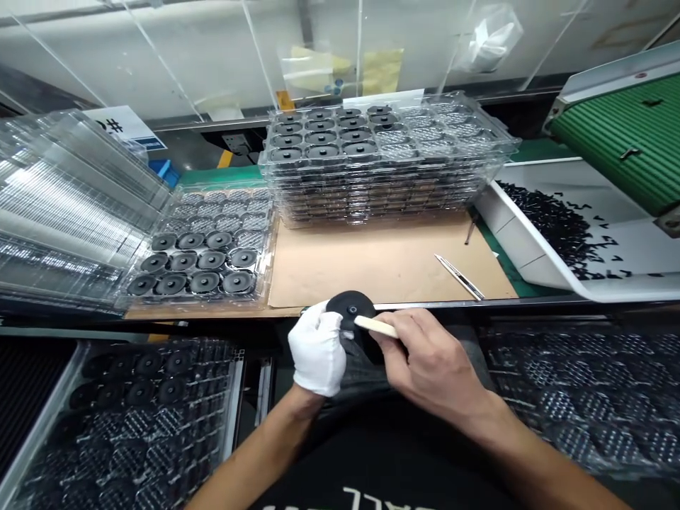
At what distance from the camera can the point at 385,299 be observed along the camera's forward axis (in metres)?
0.488

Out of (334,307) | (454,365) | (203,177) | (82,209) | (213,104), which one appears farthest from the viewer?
(203,177)

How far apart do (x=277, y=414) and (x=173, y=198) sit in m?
0.738

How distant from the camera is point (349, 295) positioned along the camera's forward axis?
0.295 m

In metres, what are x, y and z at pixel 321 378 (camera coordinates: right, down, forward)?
(-0.020, 0.175, 0.243)

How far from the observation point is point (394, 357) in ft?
0.797

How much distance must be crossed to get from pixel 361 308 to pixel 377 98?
2.209ft

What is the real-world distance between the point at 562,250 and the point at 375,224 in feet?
1.359

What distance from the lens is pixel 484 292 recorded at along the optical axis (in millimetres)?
486

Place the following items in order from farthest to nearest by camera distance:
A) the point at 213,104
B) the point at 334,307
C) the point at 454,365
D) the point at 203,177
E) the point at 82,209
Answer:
the point at 203,177 → the point at 213,104 → the point at 82,209 → the point at 334,307 → the point at 454,365

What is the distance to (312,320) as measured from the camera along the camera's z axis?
279 mm

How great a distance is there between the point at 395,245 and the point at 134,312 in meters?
0.638

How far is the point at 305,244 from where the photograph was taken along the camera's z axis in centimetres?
57.3

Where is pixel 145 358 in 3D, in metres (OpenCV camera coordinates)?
(-0.481, 0.340, 0.537)

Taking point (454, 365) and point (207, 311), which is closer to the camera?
point (454, 365)

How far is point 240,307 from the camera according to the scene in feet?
1.593

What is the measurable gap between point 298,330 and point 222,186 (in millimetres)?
630

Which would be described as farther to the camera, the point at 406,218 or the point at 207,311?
the point at 406,218

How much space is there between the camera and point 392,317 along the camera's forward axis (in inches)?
9.88

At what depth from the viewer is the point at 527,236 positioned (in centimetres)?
46.0

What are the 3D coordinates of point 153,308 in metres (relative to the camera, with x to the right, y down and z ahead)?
(-0.414, 0.157, 0.482)

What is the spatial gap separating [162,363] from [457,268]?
0.755 metres
